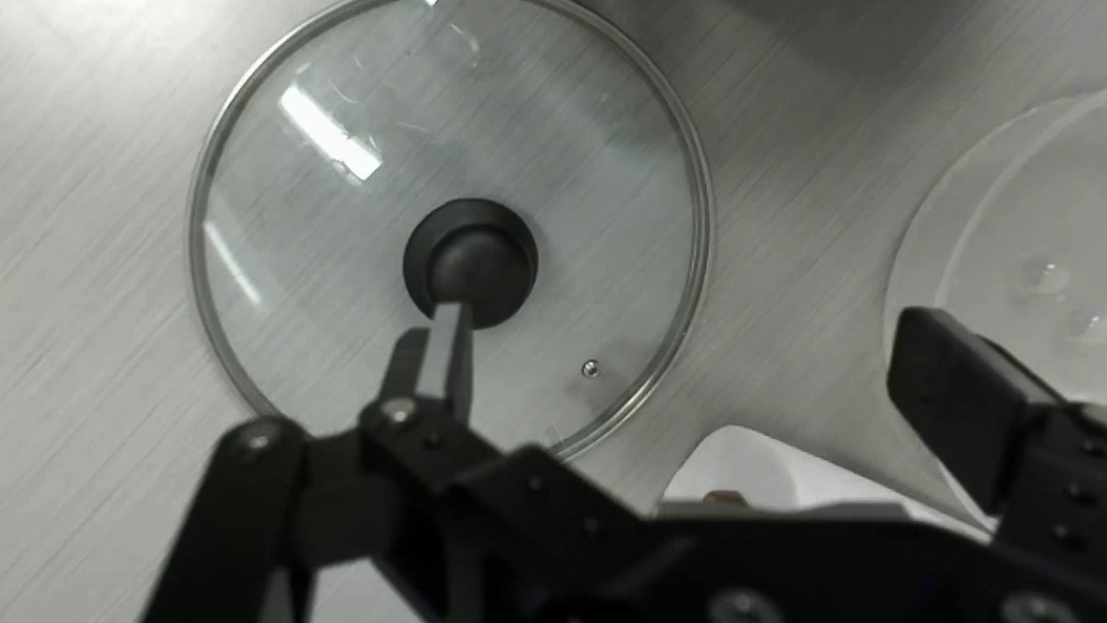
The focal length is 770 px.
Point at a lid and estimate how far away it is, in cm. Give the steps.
Location: (452, 153)
Edge pixels: (194, 187), (709, 232)
Apparent size = sqrt((709 - 194)**2 + (232 - 187)**2) = 517 px
Physical size ~ 24.4 cm
Distance from the camera = focal length * physical size / apparent size = 770 * 24.4 / 517 = 36.3 cm
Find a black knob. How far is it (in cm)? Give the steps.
Location: (471, 253)
Edge pixels: (407, 244), (535, 278)
Apparent size = sqrt((535 - 407)**2 + (278 - 244)**2) = 132 px
Physical size ~ 6.1 cm
Distance from the camera = focal length * physical size / apparent size = 770 * 6.1 / 132 = 35.6 cm
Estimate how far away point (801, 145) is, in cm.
39.1
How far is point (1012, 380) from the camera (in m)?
0.127
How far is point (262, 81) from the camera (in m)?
0.337
